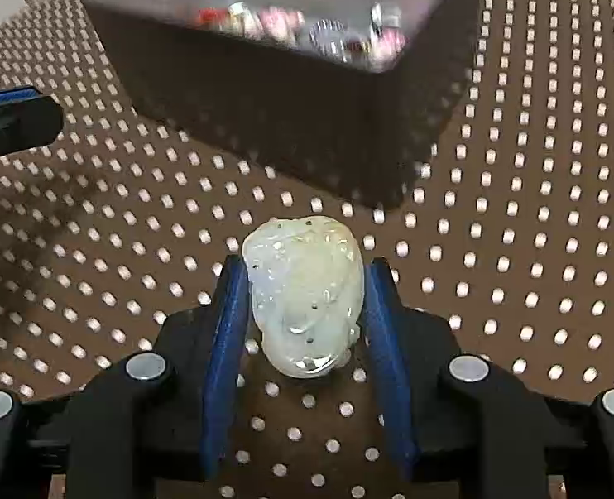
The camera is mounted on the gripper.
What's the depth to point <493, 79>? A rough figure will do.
Looks like 21 cm.
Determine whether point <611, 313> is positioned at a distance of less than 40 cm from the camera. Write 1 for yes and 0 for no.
1
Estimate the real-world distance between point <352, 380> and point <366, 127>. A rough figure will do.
8 cm or so.
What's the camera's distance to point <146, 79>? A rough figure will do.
The depth is 19 cm.
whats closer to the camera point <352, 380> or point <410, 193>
Point <352, 380> is closest.
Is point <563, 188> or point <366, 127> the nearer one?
Point <366, 127> is closer to the camera.
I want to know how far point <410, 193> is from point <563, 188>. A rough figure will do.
They're about 6 cm apart.
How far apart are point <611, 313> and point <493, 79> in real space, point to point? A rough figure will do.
Somewhere around 12 cm.
